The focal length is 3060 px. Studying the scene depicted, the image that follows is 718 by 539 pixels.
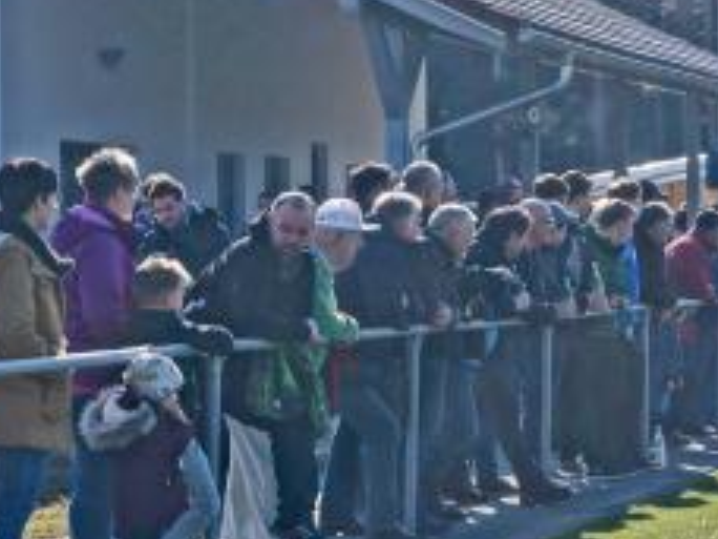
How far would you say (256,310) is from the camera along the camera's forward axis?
42.2 ft

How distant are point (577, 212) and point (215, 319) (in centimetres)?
671

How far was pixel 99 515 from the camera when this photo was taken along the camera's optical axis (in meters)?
11.5

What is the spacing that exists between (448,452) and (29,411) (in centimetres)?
518

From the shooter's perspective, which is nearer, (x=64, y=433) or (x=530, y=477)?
(x=64, y=433)

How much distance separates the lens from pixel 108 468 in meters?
11.6

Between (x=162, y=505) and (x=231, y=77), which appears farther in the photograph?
(x=231, y=77)

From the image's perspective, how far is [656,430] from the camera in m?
19.5

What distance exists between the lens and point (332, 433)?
1485cm

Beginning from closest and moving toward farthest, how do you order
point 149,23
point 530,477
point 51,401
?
1. point 51,401
2. point 530,477
3. point 149,23

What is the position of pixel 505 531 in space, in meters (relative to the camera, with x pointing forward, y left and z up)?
(15.40, -0.74, -1.32)

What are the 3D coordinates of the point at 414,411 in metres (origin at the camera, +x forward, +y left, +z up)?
(14.81, -0.27, -0.69)

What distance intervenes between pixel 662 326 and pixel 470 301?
4.27 m

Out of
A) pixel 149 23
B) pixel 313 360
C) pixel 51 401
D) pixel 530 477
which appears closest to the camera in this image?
pixel 51 401

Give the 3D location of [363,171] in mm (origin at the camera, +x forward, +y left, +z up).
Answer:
(16589, -26, 530)

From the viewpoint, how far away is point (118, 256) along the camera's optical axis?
12129 mm

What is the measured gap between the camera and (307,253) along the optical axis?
42.9ft

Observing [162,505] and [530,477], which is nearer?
[162,505]

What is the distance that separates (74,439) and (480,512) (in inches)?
209

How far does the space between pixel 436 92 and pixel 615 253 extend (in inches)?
1031

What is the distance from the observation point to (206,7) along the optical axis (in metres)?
29.8

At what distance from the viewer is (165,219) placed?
1464cm

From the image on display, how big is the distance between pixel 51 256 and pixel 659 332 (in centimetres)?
962
